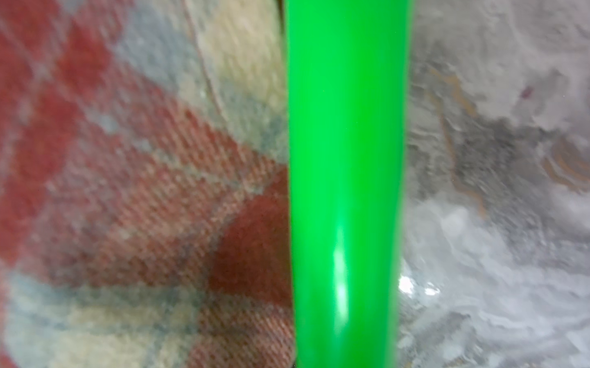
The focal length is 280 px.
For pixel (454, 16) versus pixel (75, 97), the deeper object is pixel (454, 16).
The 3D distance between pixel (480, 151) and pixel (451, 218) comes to 3 cm.
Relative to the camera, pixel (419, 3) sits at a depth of 12 cm.
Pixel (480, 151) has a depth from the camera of 12 cm.
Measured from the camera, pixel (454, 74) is 12 cm away.
